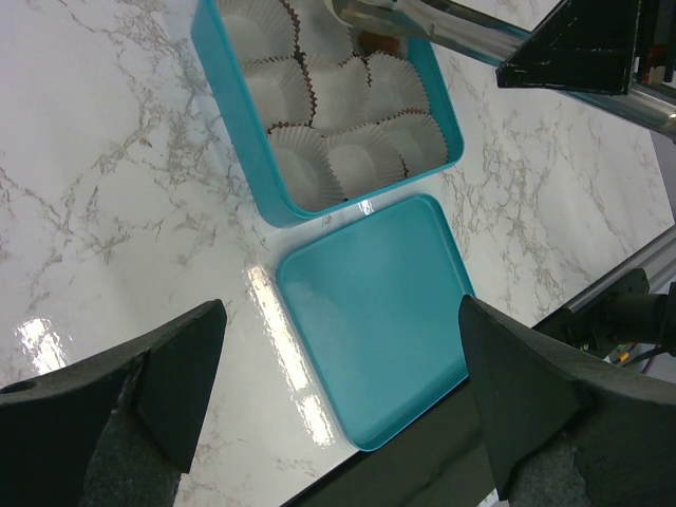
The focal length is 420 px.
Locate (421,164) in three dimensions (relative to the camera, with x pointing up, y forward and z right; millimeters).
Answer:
(86, 392, 74)

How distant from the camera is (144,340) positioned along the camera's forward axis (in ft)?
0.335

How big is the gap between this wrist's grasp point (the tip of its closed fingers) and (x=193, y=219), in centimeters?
20.1

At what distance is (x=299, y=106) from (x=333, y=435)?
10.86 inches

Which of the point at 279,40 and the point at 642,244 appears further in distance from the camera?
the point at 642,244

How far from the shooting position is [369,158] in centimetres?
38.1

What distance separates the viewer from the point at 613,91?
0.232 metres

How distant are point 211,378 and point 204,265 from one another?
0.190 m

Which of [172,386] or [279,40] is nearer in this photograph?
[172,386]

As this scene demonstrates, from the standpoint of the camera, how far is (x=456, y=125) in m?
0.371

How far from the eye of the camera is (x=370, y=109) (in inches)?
14.54

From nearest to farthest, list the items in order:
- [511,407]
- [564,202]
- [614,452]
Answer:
[614,452]
[511,407]
[564,202]

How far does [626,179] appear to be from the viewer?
0.606 meters

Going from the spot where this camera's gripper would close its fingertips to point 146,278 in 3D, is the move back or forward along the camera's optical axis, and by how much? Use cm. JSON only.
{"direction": "forward", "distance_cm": 14.2}

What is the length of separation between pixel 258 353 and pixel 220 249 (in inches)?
3.39

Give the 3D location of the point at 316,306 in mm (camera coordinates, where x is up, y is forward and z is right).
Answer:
(-44, 352, -23)

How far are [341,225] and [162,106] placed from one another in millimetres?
170

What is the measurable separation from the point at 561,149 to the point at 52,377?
591 millimetres

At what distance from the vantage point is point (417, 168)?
1.264 ft

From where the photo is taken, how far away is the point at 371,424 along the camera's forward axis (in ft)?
1.208

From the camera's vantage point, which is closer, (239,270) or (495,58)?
(495,58)

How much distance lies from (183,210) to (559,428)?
0.287 metres

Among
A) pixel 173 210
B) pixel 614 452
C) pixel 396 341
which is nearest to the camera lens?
pixel 614 452

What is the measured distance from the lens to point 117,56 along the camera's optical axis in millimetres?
294

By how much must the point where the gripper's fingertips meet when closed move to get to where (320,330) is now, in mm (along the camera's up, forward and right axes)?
(-45, 204, -18)

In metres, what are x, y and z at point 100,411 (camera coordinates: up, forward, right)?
(-0.028, 0.074, -0.044)

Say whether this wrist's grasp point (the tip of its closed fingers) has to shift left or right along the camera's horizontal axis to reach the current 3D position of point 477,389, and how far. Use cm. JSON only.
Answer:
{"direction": "right", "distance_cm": 4.3}
